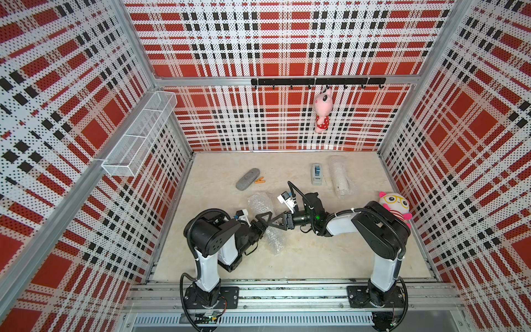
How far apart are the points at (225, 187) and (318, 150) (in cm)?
62.3
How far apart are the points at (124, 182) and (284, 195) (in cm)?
60.1
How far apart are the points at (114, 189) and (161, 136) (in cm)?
38.0
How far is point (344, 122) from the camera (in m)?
1.136
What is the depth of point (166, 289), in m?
0.781
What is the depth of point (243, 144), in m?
1.265
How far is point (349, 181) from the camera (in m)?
1.016
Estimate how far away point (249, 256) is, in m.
0.847
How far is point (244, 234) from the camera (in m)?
0.718
